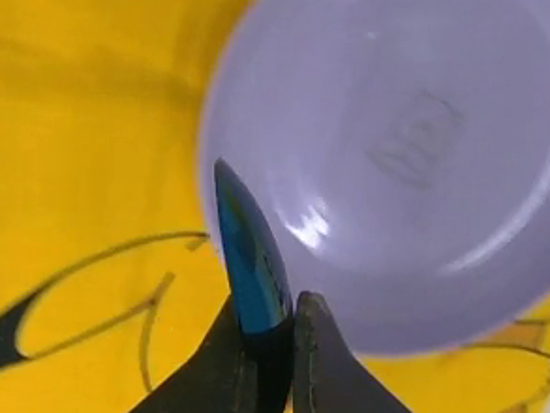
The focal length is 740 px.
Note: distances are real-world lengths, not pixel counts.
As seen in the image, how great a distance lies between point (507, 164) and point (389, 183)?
0.057m

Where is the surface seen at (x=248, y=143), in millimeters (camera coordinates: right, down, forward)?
(-10, -25, 293)

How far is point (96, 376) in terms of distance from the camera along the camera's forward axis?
0.333m

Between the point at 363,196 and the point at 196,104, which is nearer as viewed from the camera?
the point at 196,104

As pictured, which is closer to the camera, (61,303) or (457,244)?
(61,303)

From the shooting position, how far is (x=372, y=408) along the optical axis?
0.086m

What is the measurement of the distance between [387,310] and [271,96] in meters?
0.119

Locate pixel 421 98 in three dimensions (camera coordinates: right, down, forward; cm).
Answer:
(6.2, -4.5, 31.0)

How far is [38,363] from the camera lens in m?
0.323

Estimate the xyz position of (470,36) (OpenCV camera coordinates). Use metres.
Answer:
(0.080, -0.070, 0.302)

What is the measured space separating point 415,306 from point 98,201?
15.4 cm

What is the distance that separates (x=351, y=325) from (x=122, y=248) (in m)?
0.108

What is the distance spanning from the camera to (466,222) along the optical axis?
1.124 ft

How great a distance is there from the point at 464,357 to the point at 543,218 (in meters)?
0.087

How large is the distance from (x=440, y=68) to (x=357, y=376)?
9.15 inches

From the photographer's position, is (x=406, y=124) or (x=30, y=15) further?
(x=406, y=124)

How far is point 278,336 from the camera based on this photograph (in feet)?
0.370

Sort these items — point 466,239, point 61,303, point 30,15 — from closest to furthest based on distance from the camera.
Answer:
point 30,15 < point 61,303 < point 466,239

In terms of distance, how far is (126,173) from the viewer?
295mm

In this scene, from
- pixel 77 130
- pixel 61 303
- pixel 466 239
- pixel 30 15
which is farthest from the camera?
pixel 466 239

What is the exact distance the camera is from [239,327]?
0.384 feet

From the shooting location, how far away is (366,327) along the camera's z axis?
1.101 ft

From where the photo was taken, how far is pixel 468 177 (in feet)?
1.091
